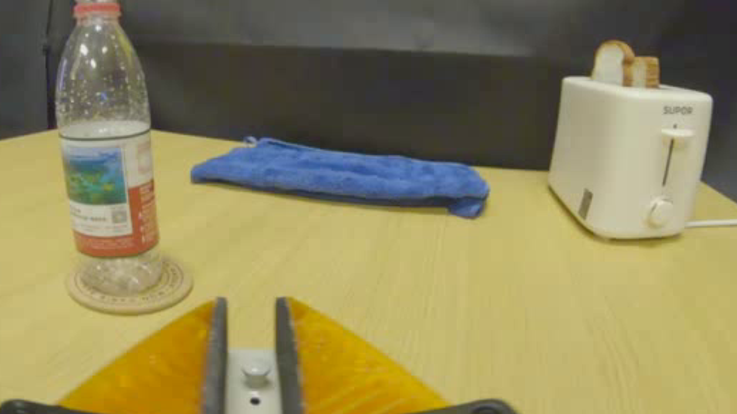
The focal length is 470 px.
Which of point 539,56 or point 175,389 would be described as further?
point 539,56

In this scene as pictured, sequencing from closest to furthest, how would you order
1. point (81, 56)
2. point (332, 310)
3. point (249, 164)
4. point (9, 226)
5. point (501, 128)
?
point (81, 56) < point (332, 310) < point (9, 226) < point (249, 164) < point (501, 128)

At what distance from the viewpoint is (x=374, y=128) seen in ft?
2.173

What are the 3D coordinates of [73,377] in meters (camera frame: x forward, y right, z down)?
(0.191, -0.145, 0.117)

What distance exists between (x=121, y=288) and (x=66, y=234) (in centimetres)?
13.0

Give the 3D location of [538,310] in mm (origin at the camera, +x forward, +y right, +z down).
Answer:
(305, 125, 90)

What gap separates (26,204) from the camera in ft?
1.260

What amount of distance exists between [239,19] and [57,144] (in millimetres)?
405

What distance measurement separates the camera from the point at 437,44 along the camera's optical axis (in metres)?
0.589

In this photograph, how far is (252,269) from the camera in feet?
1.131

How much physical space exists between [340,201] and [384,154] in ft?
0.615

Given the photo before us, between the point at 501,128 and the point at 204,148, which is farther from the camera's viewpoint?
the point at 204,148

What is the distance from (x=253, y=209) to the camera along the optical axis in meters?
0.466

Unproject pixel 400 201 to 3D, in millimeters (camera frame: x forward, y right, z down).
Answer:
(509, 36, -6)

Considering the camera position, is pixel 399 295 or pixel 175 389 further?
pixel 399 295

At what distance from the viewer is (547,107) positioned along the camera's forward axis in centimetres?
57.8

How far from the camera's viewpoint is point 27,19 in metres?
0.769

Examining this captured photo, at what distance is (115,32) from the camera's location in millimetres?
230

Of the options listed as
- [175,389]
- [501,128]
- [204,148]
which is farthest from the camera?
[204,148]

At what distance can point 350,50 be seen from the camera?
63.2 cm

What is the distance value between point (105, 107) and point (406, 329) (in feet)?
0.807

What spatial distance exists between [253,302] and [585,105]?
1.302 feet

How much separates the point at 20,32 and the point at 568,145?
116.3cm
